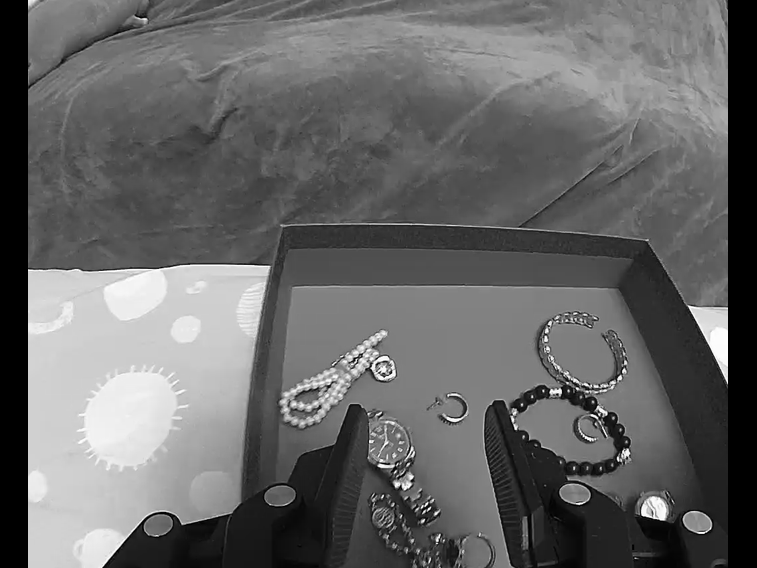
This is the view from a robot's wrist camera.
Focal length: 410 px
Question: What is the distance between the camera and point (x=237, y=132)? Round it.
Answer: approx. 24 in

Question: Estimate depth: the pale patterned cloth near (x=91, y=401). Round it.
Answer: approx. 8 in

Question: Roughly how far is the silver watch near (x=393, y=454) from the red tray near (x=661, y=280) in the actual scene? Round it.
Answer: approx. 8 in

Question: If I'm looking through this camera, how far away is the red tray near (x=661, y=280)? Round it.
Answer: approx. 9 in

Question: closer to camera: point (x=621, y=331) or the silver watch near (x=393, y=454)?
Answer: the silver watch near (x=393, y=454)

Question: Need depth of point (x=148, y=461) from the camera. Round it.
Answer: approx. 7 in

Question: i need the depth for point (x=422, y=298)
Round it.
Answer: approx. 10 in

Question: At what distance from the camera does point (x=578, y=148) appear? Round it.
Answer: approx. 24 in

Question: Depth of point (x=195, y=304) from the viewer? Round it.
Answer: approx. 10 in

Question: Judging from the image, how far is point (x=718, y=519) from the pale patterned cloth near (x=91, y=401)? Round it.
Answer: approx. 14 in

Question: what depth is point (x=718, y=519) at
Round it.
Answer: approx. 6 in

